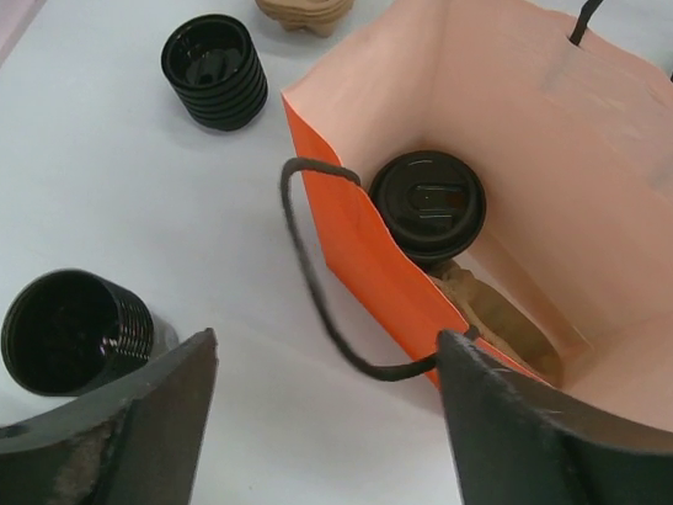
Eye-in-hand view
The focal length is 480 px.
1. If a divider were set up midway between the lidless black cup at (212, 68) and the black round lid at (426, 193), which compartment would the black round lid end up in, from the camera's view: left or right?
right
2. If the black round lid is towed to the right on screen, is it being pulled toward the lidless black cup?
no
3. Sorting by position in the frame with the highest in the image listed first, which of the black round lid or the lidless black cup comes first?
the lidless black cup
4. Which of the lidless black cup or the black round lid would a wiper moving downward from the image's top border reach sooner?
the lidless black cup
